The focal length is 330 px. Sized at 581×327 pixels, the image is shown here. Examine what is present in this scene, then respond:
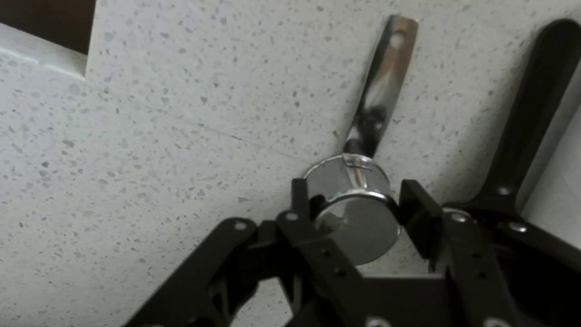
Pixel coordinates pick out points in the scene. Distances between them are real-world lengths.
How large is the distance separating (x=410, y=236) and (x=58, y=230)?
0.192 m

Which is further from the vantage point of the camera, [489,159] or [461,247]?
[489,159]

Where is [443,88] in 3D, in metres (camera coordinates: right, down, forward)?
(0.077, -0.039, 0.171)

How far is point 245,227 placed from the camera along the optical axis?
0.115m

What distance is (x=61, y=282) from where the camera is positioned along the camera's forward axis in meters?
0.208

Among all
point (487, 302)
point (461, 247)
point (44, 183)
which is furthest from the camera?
point (44, 183)

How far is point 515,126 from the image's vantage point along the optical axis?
170mm

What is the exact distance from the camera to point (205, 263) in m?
0.097

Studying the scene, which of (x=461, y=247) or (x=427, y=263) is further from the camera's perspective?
(x=427, y=263)

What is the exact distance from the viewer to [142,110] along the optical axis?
0.542 ft

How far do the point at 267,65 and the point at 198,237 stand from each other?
109 mm

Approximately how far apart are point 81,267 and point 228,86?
0.481 feet

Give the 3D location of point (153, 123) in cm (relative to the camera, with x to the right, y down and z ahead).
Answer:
(-7.1, -2.1, 16.8)

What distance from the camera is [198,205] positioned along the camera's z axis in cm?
19.1

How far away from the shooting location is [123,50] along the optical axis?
0.153 metres

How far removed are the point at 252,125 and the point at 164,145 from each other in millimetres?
47

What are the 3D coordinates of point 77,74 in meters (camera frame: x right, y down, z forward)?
(-0.101, -0.042, 0.156)

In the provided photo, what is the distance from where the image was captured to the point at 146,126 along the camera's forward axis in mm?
169

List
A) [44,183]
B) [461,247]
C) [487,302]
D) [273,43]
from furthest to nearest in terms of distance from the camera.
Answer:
[44,183] → [273,43] → [461,247] → [487,302]

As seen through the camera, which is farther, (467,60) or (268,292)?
(268,292)

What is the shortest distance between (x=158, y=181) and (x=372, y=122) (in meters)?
0.119

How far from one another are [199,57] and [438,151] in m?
0.135

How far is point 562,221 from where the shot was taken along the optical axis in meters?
0.172
